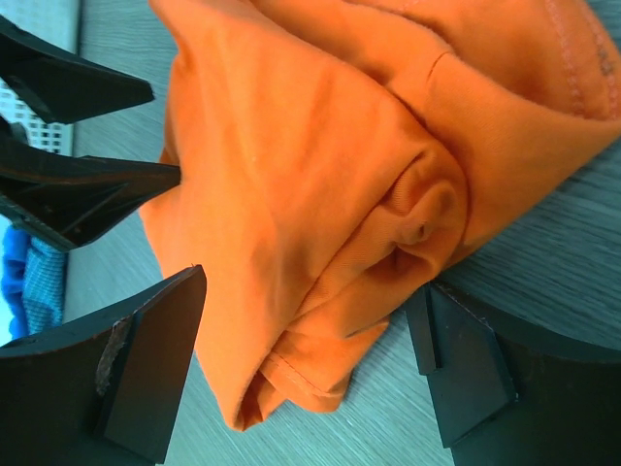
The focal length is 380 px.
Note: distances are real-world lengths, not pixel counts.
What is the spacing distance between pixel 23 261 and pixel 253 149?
22.38 inches

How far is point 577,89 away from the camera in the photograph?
0.097 m

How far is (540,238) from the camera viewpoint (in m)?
0.120

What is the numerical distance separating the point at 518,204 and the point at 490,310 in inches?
1.24

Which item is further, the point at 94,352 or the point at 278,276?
the point at 278,276

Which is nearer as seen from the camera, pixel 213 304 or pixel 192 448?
pixel 213 304

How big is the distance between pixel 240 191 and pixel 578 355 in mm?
135

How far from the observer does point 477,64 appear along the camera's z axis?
0.114 metres

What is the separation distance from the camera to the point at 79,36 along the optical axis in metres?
0.474

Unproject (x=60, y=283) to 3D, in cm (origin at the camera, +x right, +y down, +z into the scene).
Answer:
(-38.4, 7.8, 57.4)

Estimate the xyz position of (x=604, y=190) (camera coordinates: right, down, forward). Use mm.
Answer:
(84, -12, 107)

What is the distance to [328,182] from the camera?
0.415 ft

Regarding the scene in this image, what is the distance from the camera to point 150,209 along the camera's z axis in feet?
0.923

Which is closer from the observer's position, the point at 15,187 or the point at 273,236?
the point at 273,236

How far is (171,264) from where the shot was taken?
0.813 ft

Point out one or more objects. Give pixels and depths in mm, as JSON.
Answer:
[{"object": "shirt", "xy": [320, 244], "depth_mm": 129}]

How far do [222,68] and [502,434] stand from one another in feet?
0.521

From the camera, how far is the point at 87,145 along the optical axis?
18.37 inches
